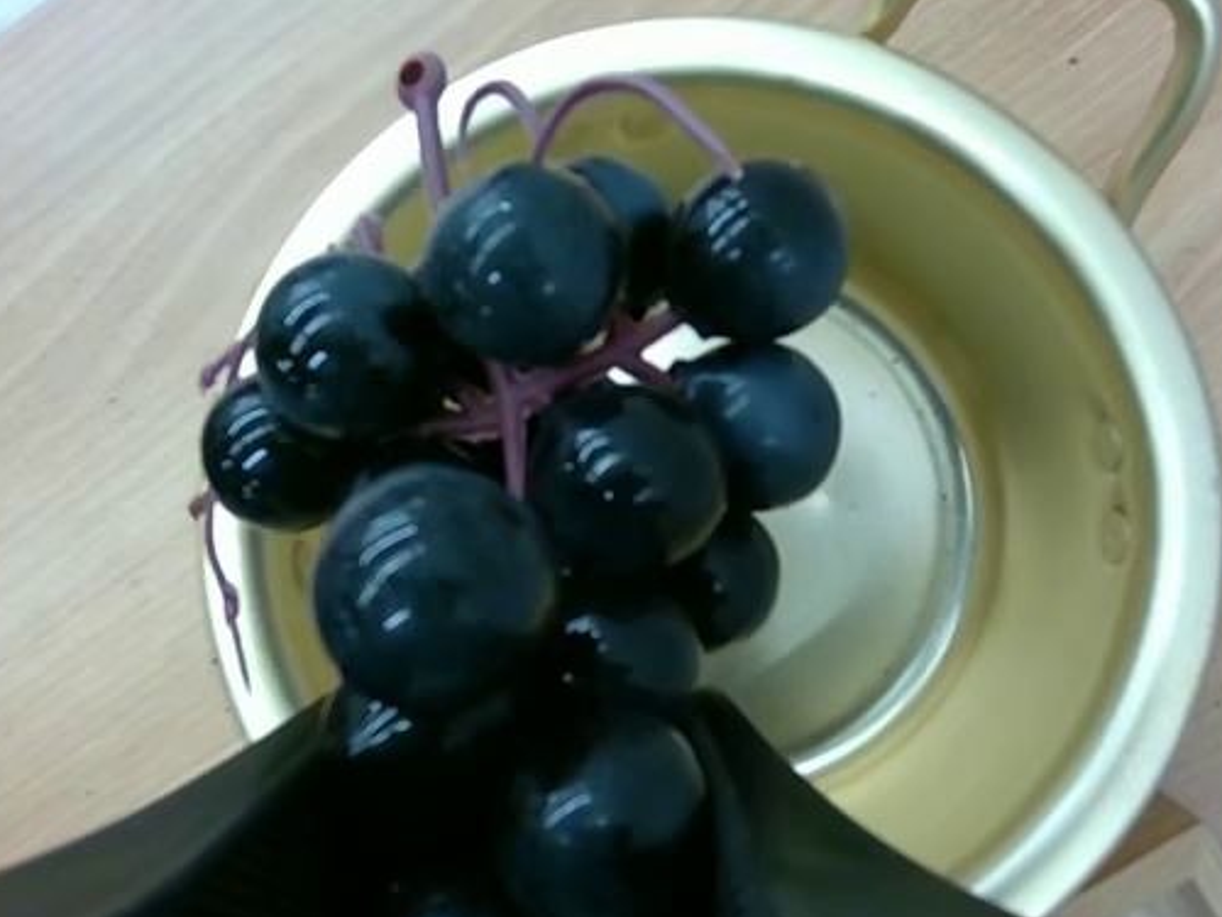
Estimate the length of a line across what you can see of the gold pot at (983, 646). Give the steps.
Actual size ≈ 12.5 cm
Edge pixels: (816, 30), (1166, 760)
Size in pixels = sqrt((1166 - 816)^2 + (760 - 30)^2) = 810 px
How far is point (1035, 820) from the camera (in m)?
0.145
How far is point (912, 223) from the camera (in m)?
0.174
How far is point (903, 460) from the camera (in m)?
0.217
